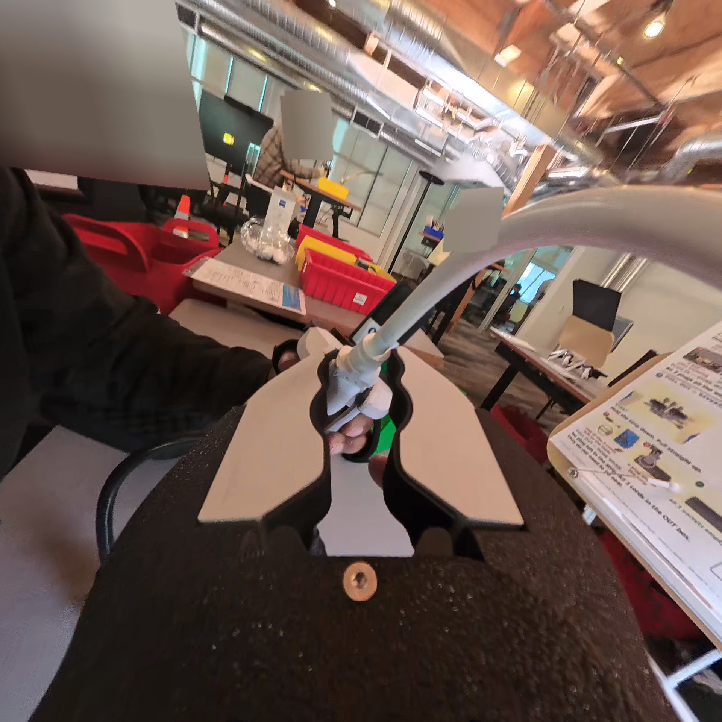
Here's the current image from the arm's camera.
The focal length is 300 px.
Which is at less depth: the point at (73,226) or the point at (150,241)?
Answer:
the point at (73,226)
Is the point at (487,41) nearer than 2000 mm to the camera or not?
Answer:
no
The point at (2,434) and the point at (129,444): how much farther off is the second one?
Answer:
72 mm
Depth to the point at (220,383), please.
Answer:
349 mm
Next, the distance between the point at (220,383) and the point at (558,94).
Answer:
5004 mm
What is the distance between the camera and the point at (558,94)?
Answer:
3466 mm
